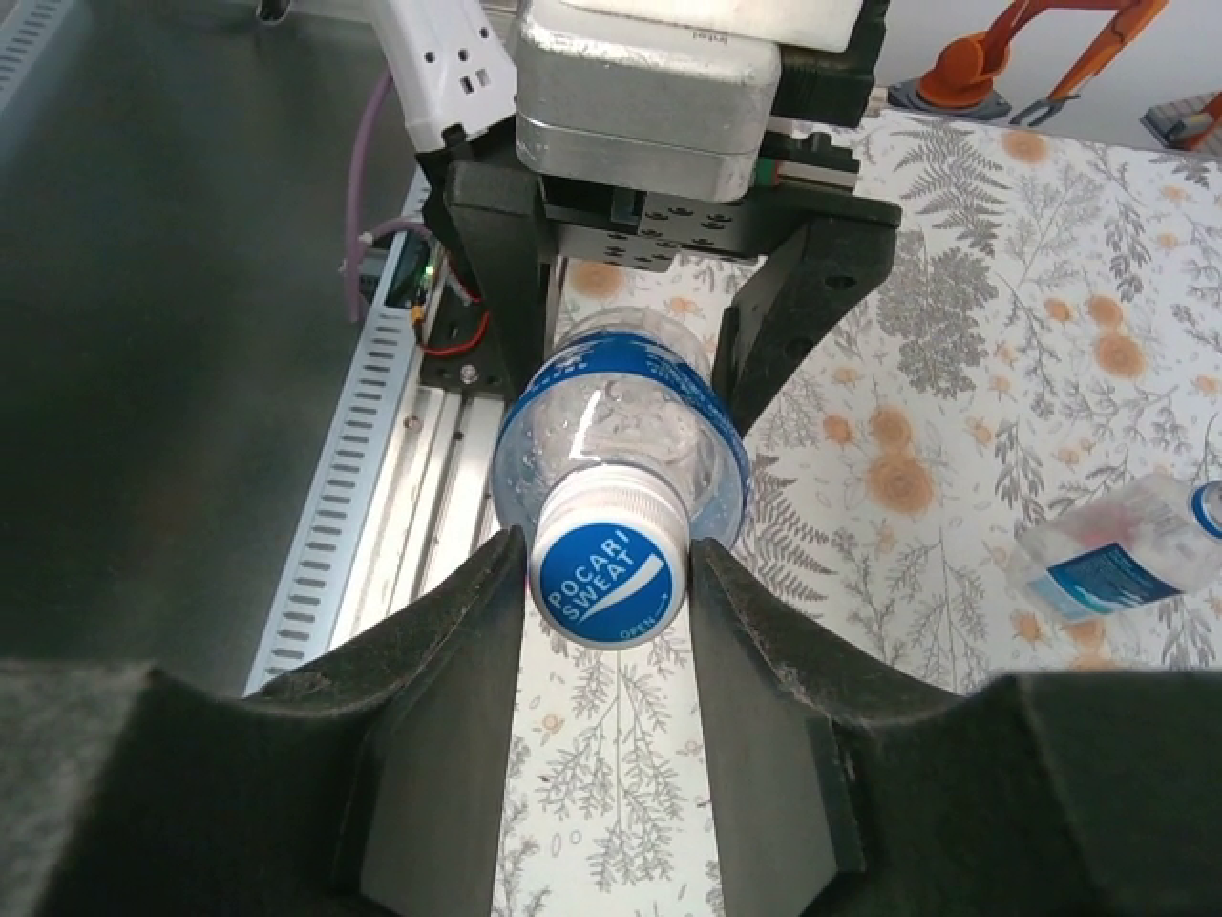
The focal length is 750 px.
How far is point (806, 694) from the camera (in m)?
0.07
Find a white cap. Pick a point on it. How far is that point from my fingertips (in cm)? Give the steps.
Where the fingertips would meet: pixel (605, 552), depth ≈ 14.9 cm
White cap: pixel (611, 583), depth ≈ 13.6 cm
Ahead = object depth - fingertip depth = 13.6 - 14.9 = -1.3 cm
Right of the fingertips ≈ 0.1 cm
Down from the fingertips ≈ 0.4 cm
Distance = √(ahead² + right² + down²) = √((-1.3)² + 0.1² + 0.4²) = 1.4 cm
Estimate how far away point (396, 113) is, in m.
0.63
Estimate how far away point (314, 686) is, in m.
0.07
